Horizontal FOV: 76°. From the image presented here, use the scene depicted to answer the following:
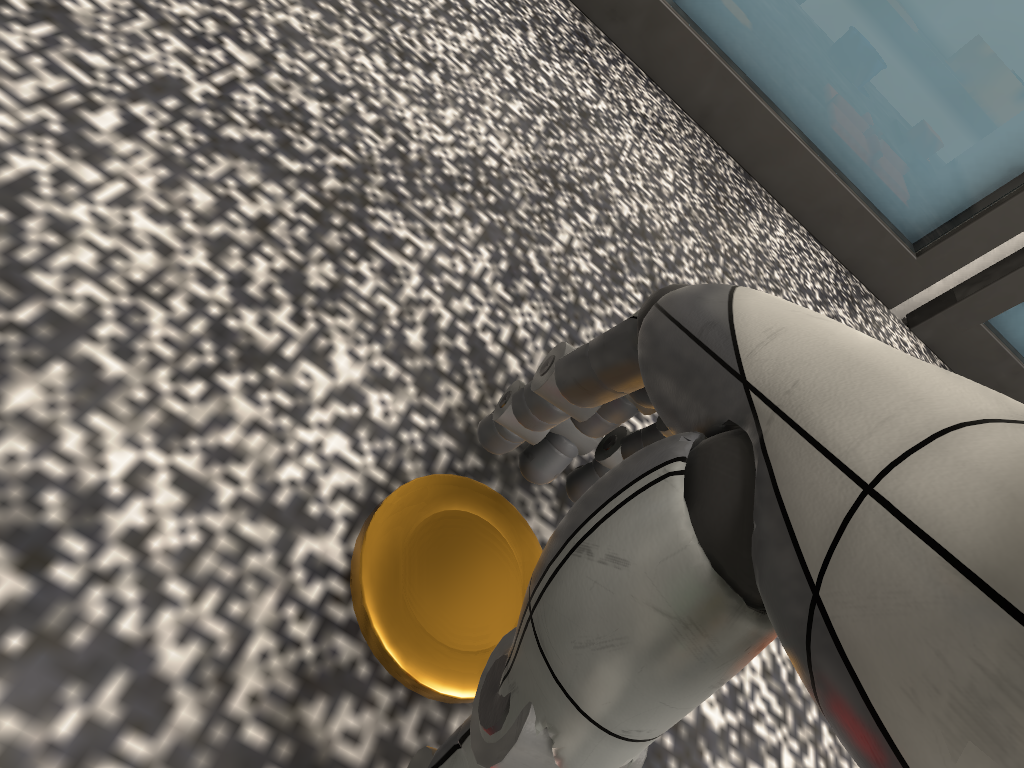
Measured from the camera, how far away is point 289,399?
0.679 ft

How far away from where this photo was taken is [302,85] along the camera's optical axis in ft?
0.95

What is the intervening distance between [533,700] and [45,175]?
206 millimetres

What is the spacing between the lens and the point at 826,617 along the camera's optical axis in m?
0.06

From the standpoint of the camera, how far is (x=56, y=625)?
0.475ft

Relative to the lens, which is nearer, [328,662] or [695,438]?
[695,438]

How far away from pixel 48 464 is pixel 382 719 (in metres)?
0.11

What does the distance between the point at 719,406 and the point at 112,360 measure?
16.6 centimetres

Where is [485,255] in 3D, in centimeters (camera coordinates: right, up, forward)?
(-1.2, 6.0, 30.4)

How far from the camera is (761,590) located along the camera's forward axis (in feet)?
0.24

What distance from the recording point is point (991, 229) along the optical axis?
56.8cm

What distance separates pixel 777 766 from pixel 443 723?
148 mm

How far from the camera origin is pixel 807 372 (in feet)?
0.27

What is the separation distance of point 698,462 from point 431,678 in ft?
0.41

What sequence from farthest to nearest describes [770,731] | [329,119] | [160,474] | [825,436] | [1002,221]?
[1002,221]
[329,119]
[770,731]
[160,474]
[825,436]

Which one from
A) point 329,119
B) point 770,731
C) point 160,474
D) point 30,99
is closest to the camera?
point 160,474

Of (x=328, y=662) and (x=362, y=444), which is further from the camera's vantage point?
(x=362, y=444)

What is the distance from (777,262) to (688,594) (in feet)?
1.64

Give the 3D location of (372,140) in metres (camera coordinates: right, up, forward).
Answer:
(-0.064, 0.111, 0.298)

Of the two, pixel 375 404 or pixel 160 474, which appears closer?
pixel 160 474

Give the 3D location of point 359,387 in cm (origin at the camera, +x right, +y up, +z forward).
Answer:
(-5.3, -0.1, 22.5)

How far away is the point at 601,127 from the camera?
1.497 feet

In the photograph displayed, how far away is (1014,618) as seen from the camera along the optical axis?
0.05 meters
